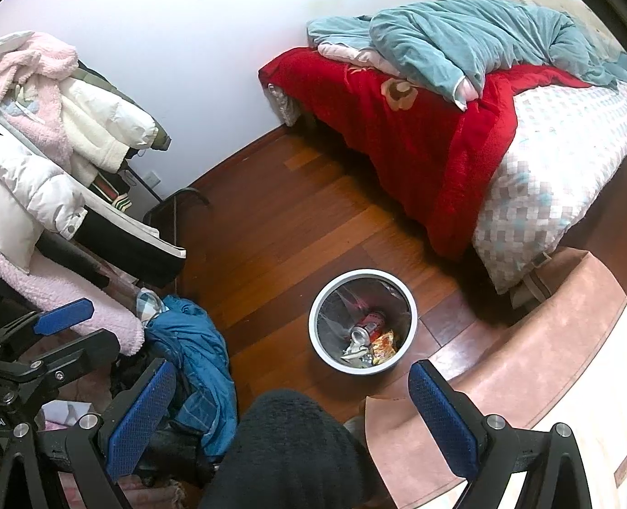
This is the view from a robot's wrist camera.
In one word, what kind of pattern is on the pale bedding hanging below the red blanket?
Checkered

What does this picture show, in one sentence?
It shows a bedroom with a wooden floor, a small bin holding some rubbish, a bed with bedding on it, and a pile of clothes, with gripper fingers at the edges.

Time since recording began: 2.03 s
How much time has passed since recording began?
2.03 seconds

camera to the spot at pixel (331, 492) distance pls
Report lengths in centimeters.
30.8 centimeters, roughly.

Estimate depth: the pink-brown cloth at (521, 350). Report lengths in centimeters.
Estimated at 32.0 centimeters.

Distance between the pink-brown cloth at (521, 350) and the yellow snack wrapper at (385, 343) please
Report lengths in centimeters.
That's roughly 40.9 centimeters.

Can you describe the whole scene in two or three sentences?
A round bin with some rubbish in it stands on a brown wooden floor, with a bed covered in red, blue-green and patterned bedding at the upper right. Clothes and jackets are heaped on the left, and a pinkish-brown sheet of material lies over a pale surface at the lower right. Black gripper parts with blue pads reach in from the sides, and a person's dark-clothed knee shows at the bottom.

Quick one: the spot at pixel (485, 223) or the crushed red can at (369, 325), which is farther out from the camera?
Farther: the crushed red can at (369, 325)

